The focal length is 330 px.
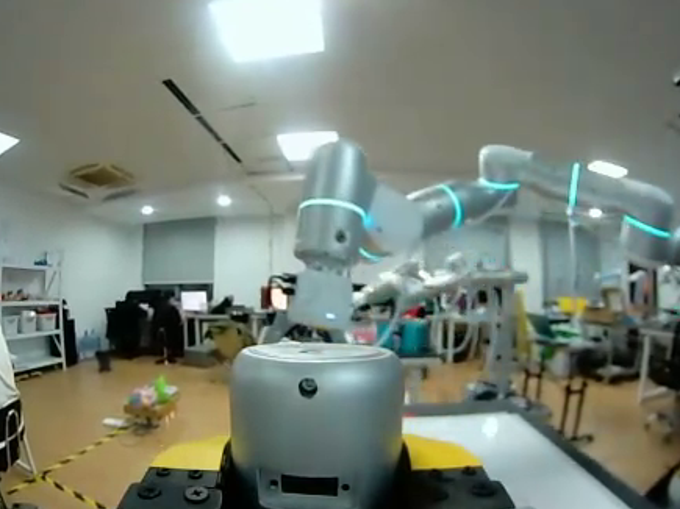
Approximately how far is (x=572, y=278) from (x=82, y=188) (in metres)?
7.161

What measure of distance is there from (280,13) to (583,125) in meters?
2.734

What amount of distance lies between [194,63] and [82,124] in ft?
4.437

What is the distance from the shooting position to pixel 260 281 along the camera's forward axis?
5140 mm

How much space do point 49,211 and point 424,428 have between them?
5.323 meters

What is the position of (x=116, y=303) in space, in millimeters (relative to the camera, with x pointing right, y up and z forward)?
(-3713, -717, 4567)

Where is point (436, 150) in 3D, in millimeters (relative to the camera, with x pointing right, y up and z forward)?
(1067, 1165, 3434)

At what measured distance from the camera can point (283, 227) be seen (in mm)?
5234

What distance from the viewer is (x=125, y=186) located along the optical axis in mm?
3841

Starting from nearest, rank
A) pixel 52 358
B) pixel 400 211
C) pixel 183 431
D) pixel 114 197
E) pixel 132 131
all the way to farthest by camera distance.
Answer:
pixel 400 211 < pixel 183 431 < pixel 132 131 < pixel 52 358 < pixel 114 197

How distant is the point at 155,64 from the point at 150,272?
14.344ft

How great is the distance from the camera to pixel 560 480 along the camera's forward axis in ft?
1.135

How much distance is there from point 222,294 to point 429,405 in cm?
485.3

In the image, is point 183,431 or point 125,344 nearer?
point 183,431

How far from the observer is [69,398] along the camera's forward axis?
2.244 meters

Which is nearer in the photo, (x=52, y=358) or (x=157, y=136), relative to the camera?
(x=157, y=136)

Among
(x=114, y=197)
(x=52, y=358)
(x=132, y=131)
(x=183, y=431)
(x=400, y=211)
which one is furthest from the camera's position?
(x=114, y=197)

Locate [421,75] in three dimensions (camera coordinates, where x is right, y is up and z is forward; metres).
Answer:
(0.609, 1.346, 2.161)

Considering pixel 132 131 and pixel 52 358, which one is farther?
pixel 52 358

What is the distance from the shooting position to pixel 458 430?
618 millimetres

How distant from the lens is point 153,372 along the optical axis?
3.696 meters

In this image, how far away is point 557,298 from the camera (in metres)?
4.178

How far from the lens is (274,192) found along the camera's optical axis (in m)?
4.567
